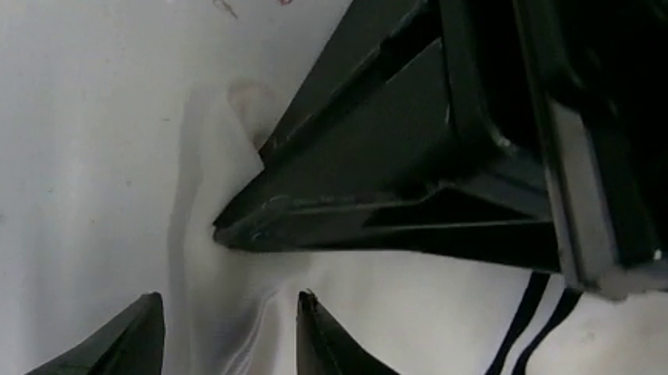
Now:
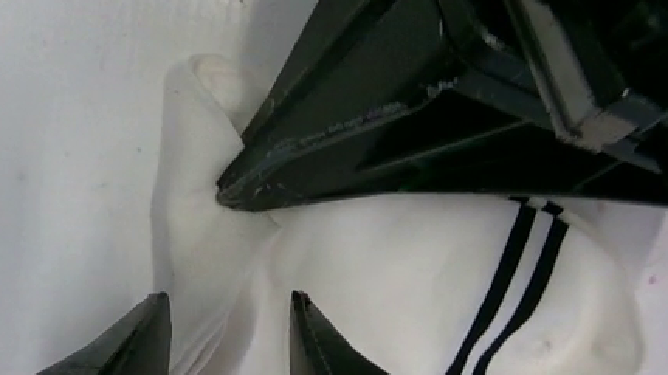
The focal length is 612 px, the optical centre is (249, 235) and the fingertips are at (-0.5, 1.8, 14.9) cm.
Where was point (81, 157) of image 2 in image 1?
[67, 195]
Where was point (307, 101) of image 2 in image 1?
[305, 157]
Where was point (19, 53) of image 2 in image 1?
out of view
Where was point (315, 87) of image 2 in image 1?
[314, 142]
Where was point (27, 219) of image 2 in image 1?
[13, 263]
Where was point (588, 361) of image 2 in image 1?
[636, 348]
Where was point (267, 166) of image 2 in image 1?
[262, 216]
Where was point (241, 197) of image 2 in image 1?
[237, 240]
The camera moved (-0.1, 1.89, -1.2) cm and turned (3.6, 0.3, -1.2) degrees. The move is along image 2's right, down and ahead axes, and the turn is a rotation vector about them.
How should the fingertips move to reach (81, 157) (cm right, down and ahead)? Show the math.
In image 1: (67, 195)
Lens distortion: small
With the camera's turn undone = (67, 195) rotated by (-3.6, -0.3, 1.2) degrees = (64, 230)
Parallax in y = 230 − 157 = 73 px
Pixels from centre = 230 − 235 = -5 px
Depth = (focal length × move down − pixels from centre × move ahead) ÷ parallax = (612 × 1.89 − (-5) × (-1.2)) ÷ 73 = (1156.68 − 6) ÷ 73 = 1150.68 ÷ 73 = 15.8 cm
Right of the camera = (x − centre x) × depth ÷ focal length = (81 − 249) × 15.8 ÷ 612 = -4.3 cm
Down from the camera = (y − centre y) × depth ÷ focal length = (157 − 235) × 15.8 ÷ 612 = -2.0 cm
Offset = (right, down, depth) − fingertips = (-4.3, -2.0, 15.8) − (-0.5, 1.8, 14.9) = (-3.8, -3.8, 0.9) cm
Would closing now pinch that exact spot? no
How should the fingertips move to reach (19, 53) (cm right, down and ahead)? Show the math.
In image 1: out of view, so can't triangulate
Depth by eye ≈ 15.1 cm
Right of the camera = (x − centre x) × depth ÷ focal length = (19 − 249) × 15.1 ÷ 612 = -5.7 cm
Down from the camera = (y − centre y) × depth ÷ focal length = (53 − 235) × 15.1 ÷ 612 = -4.5 cm
Offset = (right, down, depth) − fingertips = (-5.7, -4.5, 15.1) − (-0.5, 1.8, 14.9) = (-5.2, -6.3, 0.2) cm
Would closing now pinch that exact spot? no
